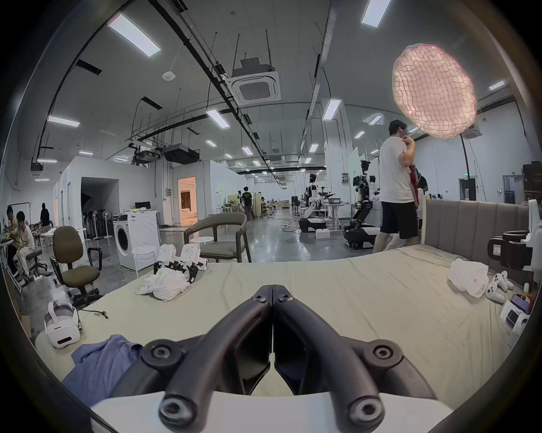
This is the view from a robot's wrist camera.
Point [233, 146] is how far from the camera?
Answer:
7.524 m.
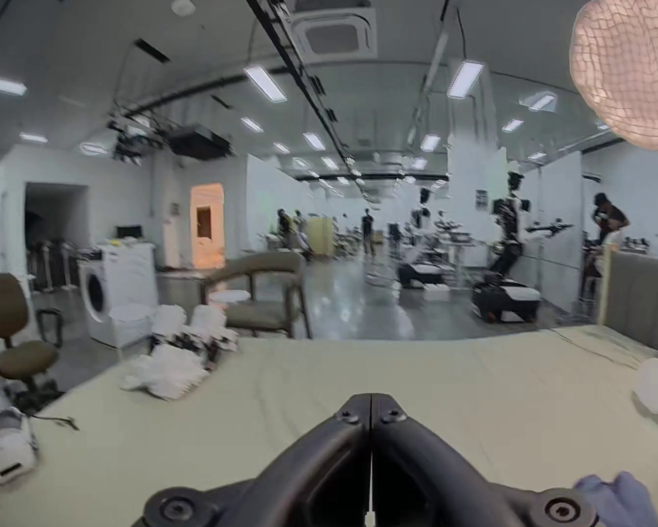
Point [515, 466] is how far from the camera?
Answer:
0.327 m.
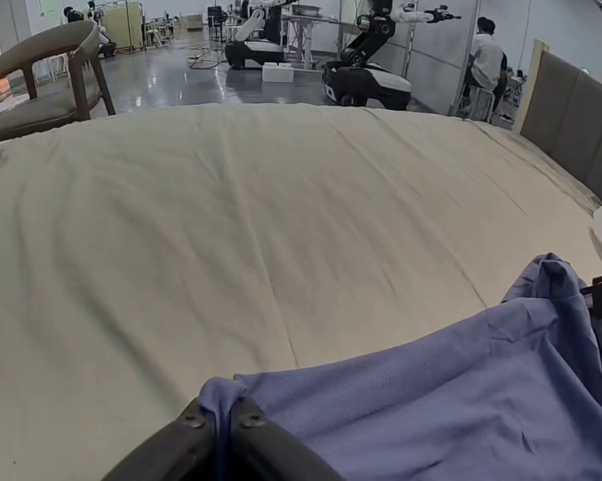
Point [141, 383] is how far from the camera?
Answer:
0.169 m.
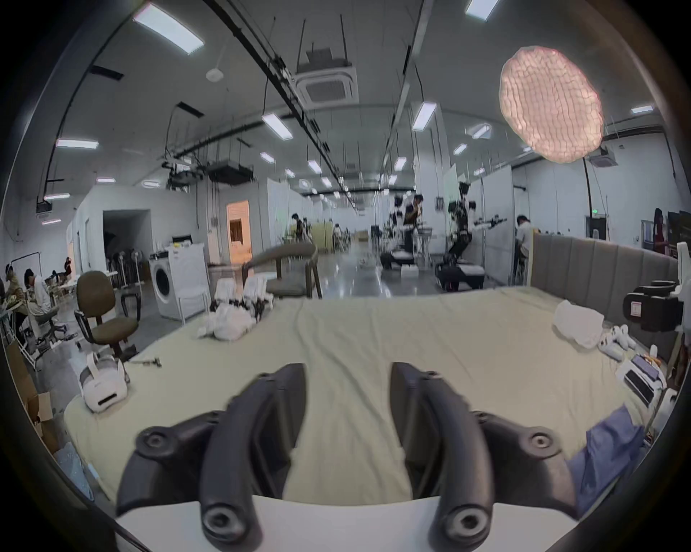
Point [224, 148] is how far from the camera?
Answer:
5.426 m.
